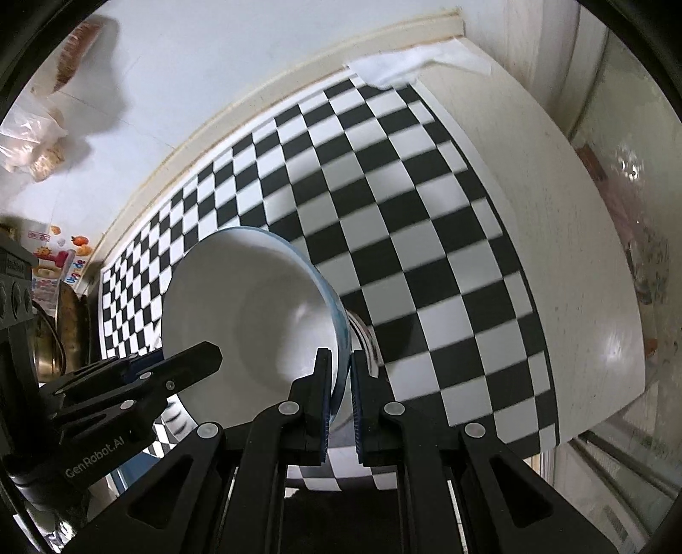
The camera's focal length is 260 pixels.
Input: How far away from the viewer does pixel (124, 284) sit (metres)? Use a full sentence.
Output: The z-distance from the camera to pixel (124, 284) is 0.454m.
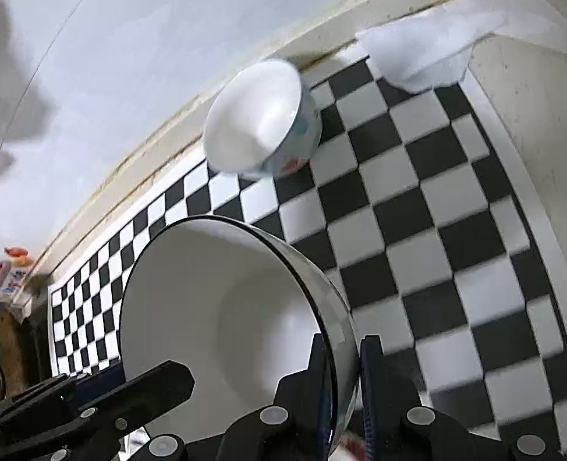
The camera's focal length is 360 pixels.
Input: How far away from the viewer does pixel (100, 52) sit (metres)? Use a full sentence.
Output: The z-distance from the camera to pixel (100, 52) is 0.285m.
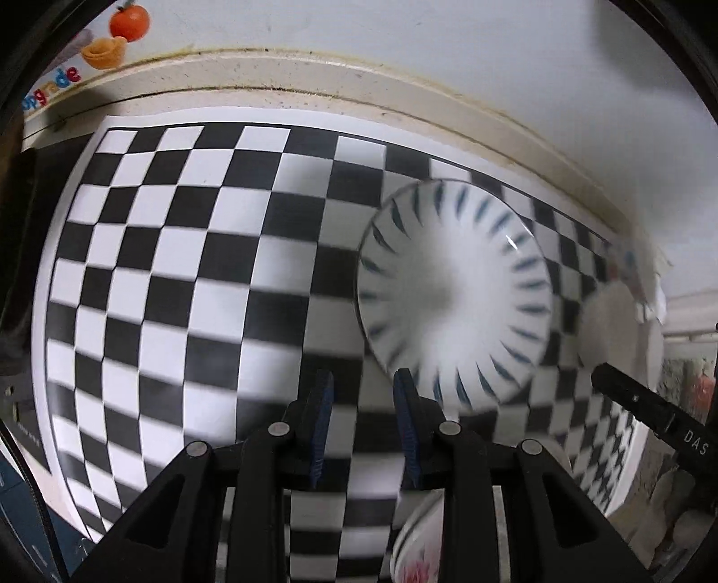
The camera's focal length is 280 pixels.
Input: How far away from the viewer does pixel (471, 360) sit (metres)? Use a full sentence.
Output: The z-distance from the camera to pixel (471, 360) is 0.207m.
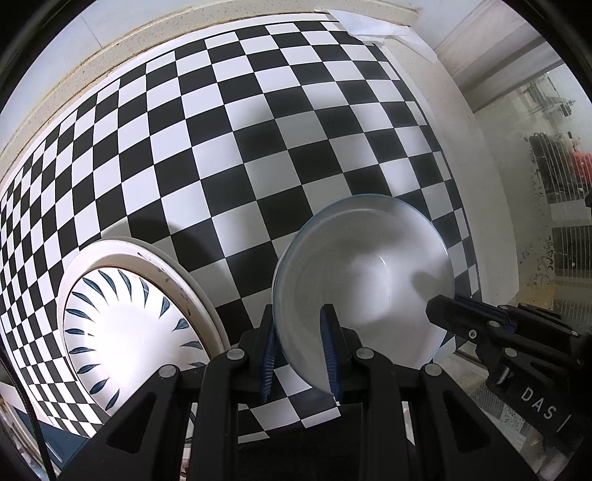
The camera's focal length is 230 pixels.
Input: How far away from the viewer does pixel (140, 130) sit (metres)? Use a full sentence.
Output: The z-distance from the camera to pixel (140, 130) is 0.175m.
